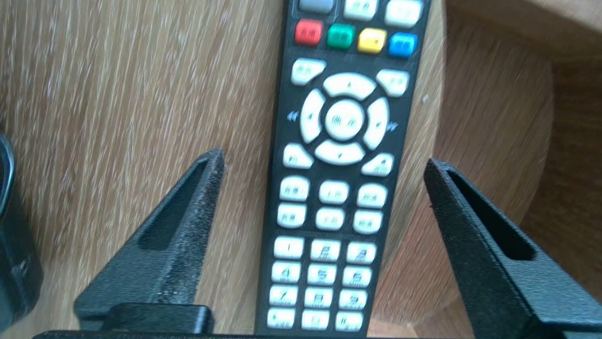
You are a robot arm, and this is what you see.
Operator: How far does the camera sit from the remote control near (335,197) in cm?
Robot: 12.1 centimetres
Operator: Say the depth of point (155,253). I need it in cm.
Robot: 7.7 centimetres
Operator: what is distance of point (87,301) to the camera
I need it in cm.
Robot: 6.4 centimetres
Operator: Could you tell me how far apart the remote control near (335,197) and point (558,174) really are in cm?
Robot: 23.0 centimetres
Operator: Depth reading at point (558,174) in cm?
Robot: 24.4 centimetres
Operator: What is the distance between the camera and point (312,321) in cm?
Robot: 13.5 centimetres
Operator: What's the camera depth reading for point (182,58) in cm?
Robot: 12.0 centimetres
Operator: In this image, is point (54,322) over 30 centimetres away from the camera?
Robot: no
